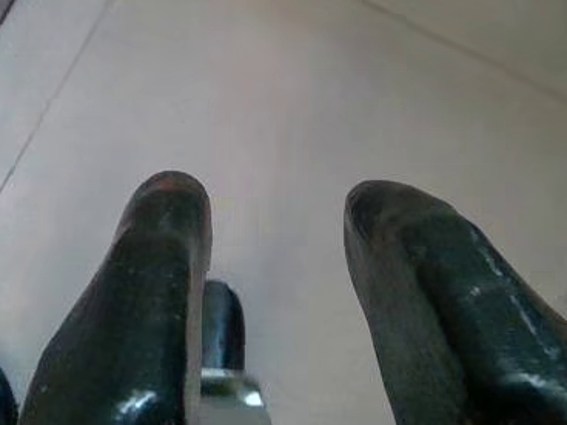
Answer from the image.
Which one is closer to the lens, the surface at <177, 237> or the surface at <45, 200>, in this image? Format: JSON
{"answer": "surface at <177, 237>"}

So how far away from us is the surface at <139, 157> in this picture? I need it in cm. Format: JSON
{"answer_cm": 65}

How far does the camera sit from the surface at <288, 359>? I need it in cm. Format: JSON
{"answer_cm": 64}

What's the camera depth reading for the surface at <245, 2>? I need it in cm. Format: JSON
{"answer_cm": 66}

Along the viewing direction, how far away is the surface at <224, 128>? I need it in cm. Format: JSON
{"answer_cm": 66}

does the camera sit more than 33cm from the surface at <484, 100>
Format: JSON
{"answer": true}

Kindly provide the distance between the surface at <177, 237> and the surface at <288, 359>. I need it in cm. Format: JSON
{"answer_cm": 59}

